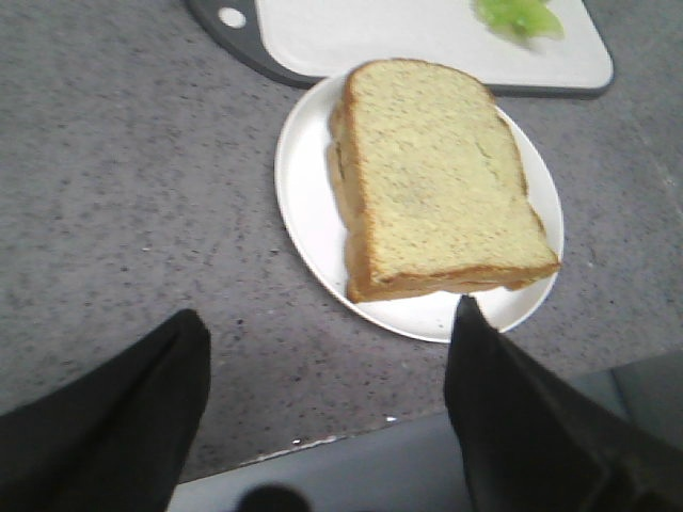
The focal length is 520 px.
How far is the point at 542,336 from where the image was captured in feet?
1.017

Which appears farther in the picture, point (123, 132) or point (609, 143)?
point (609, 143)

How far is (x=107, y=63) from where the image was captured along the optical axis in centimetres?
29.3

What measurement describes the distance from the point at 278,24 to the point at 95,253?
187 millimetres

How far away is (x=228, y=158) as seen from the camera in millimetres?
292

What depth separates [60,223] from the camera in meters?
0.248

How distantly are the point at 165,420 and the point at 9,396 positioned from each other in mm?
162

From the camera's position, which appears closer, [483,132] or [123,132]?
[123,132]

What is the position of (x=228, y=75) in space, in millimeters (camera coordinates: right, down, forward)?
(-68, -95, 316)

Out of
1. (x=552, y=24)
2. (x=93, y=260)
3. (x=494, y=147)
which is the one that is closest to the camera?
(x=93, y=260)

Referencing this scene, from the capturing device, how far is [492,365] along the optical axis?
0.098 meters

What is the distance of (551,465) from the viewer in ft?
0.253

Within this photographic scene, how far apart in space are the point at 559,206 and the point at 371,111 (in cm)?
14.0

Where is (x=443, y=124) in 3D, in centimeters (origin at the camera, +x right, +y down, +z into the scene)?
(5.6, -6.0, 28.9)

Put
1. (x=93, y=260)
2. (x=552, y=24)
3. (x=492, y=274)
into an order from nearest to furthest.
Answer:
(x=93, y=260), (x=492, y=274), (x=552, y=24)

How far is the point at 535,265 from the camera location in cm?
27.6

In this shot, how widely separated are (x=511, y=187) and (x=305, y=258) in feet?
0.406

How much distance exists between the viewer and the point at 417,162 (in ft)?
0.891

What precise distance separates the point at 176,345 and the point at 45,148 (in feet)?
0.690

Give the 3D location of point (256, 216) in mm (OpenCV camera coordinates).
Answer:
(-46, -9, 282)

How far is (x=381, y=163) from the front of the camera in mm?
264

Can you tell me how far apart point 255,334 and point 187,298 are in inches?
1.46

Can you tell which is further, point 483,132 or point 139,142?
point 483,132
